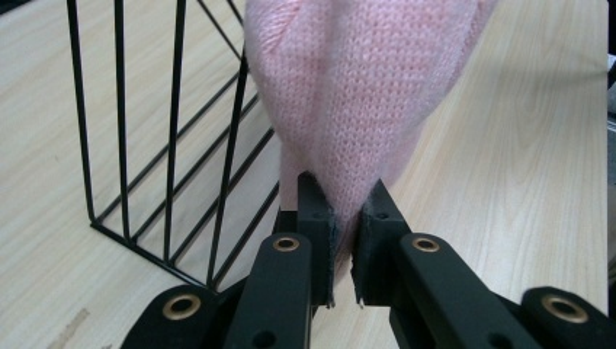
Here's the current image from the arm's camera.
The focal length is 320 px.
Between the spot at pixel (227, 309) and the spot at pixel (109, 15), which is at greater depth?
The spot at pixel (109, 15).
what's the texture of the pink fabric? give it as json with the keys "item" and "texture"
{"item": "pink fabric", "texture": "knitted"}
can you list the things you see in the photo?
there's a pink knitted item, a black wire rack or basket, and a black gripper over a table.
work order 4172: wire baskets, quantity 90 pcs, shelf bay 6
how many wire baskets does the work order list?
the work order lists 90 pcs of wire baskets.
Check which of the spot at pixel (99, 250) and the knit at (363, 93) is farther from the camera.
The spot at pixel (99, 250).
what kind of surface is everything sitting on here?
a light wood-grain tabletop
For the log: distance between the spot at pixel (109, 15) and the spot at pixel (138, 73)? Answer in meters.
Roughly 0.106 meters.
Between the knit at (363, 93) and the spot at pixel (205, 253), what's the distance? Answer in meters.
Roughly 0.172 meters.
